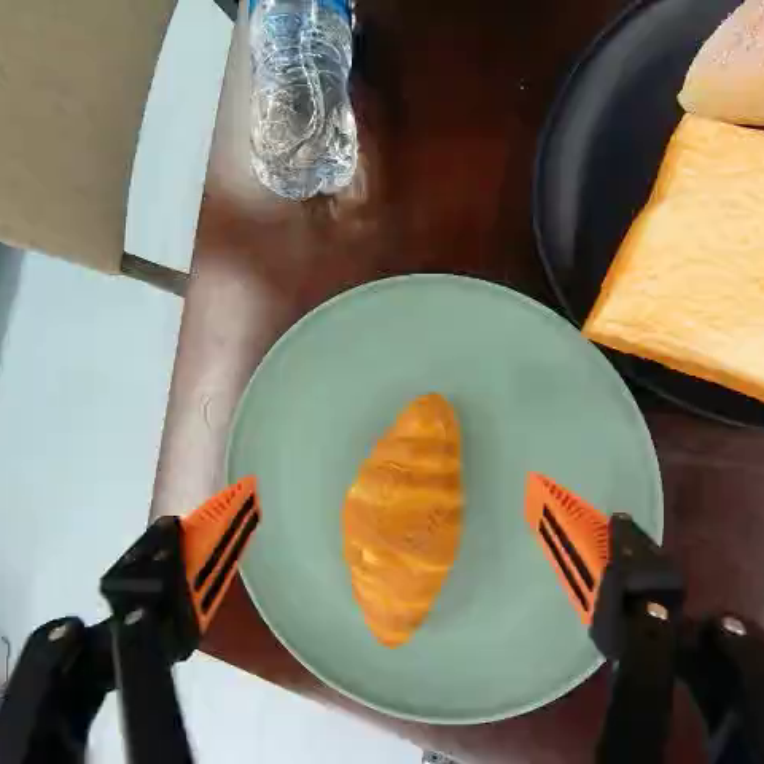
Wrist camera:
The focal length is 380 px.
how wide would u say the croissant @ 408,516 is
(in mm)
66 mm
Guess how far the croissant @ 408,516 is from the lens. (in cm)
19.9 cm
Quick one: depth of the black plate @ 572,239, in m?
0.212 m
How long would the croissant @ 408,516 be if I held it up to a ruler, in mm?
130 mm
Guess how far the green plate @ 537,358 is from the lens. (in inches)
8.2 in
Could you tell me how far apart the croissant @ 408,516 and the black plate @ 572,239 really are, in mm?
178 mm
